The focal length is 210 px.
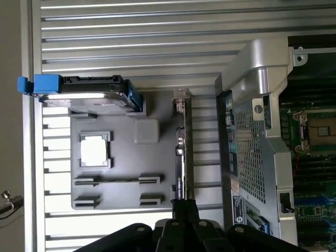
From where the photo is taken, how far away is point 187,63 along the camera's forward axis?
38.1 cm

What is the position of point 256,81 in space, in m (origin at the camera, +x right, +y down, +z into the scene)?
(0.097, -0.051, 0.222)

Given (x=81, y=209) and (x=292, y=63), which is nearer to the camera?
(x=292, y=63)

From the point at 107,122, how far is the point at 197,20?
9.93 inches

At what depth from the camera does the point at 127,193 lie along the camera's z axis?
36.0 cm

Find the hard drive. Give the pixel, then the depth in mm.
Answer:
(84, 96), 226 mm

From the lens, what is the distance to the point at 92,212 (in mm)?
370

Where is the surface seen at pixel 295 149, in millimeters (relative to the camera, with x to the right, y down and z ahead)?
(221, 36, 354)

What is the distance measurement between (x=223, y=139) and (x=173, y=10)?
258 millimetres

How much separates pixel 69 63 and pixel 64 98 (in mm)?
194

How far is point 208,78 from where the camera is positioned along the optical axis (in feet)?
1.243

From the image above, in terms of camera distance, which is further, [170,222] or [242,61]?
[242,61]

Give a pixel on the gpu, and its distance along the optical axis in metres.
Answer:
(181, 147), 0.297 metres

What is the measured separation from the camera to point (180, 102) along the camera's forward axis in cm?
29.5

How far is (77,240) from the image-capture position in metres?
0.369

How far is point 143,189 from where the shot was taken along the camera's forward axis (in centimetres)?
36.0

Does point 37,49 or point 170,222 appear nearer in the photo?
point 170,222

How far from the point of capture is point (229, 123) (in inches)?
13.50

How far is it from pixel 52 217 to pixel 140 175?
0.181 metres
